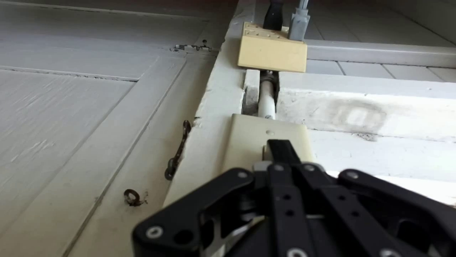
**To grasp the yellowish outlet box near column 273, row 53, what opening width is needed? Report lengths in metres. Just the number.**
0.08

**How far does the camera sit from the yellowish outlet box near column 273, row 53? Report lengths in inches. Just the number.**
13

